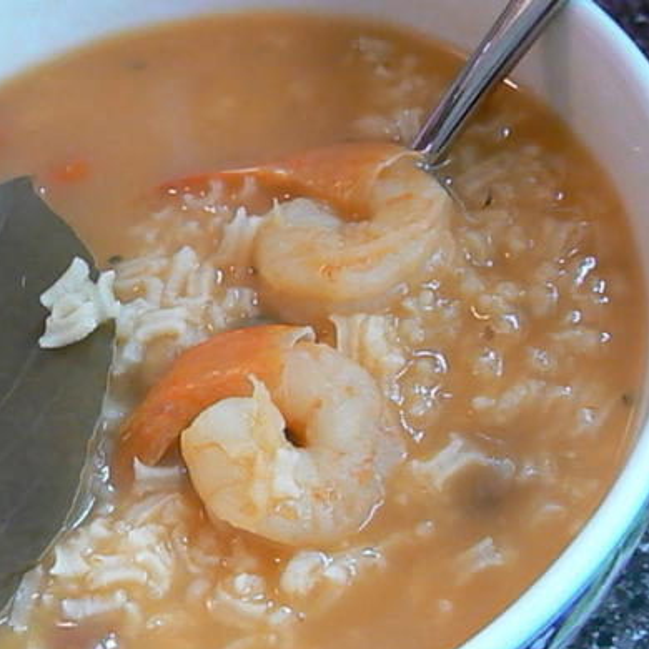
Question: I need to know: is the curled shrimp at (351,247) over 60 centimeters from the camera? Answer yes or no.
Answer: no

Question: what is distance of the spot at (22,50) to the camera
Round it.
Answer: approx. 41 centimeters

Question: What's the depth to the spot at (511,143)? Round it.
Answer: approx. 37 centimeters

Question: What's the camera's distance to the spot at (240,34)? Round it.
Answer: approx. 40 centimeters

